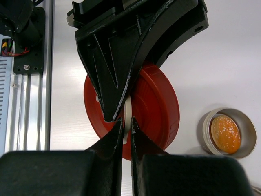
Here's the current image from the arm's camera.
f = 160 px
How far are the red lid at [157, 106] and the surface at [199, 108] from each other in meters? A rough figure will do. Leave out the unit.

0.31

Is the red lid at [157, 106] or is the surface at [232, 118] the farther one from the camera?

surface at [232, 118]

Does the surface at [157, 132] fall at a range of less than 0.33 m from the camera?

Yep.

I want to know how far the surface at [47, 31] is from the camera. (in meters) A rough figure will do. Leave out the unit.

0.43

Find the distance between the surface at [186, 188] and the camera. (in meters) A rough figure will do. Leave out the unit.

0.03

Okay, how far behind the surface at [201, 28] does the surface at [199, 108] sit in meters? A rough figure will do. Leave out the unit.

0.27

